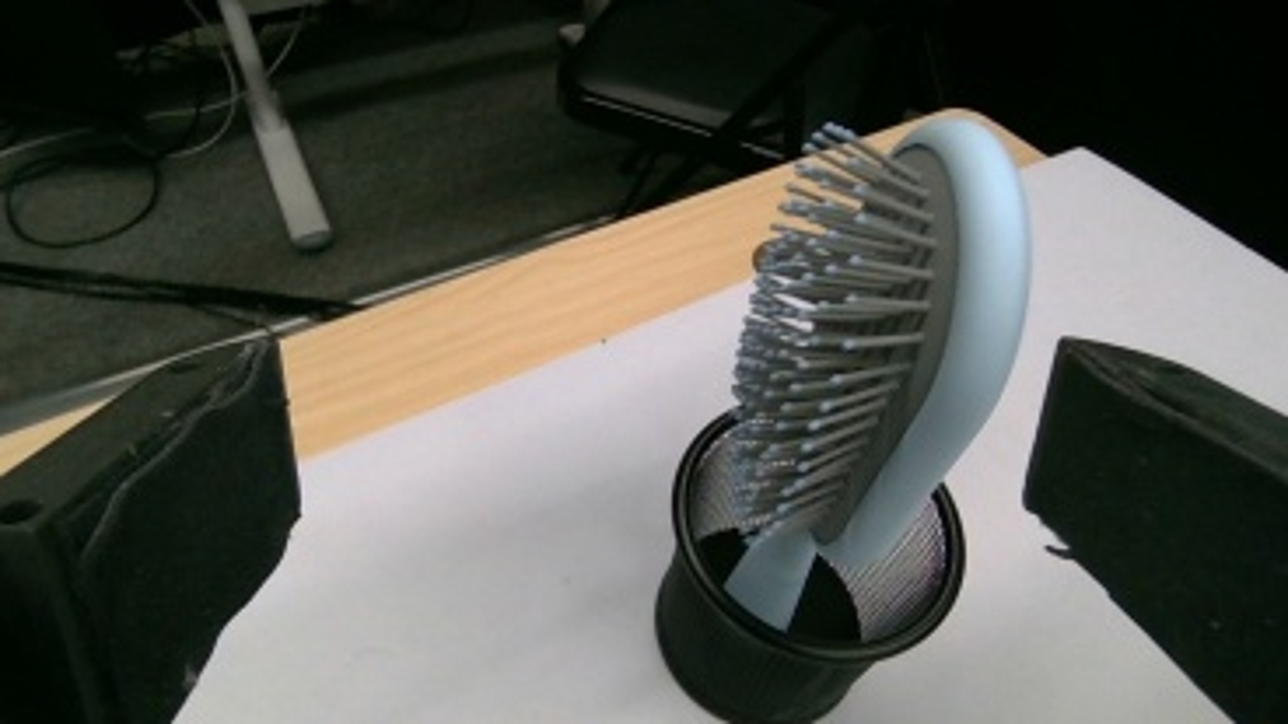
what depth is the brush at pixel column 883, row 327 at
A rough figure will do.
About 0.14 metres
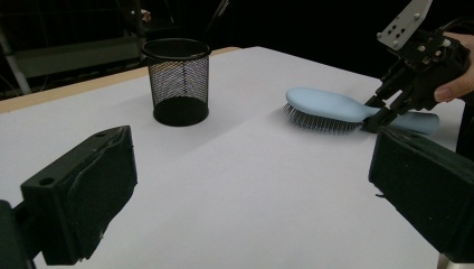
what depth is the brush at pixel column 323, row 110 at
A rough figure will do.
About 0.33 metres
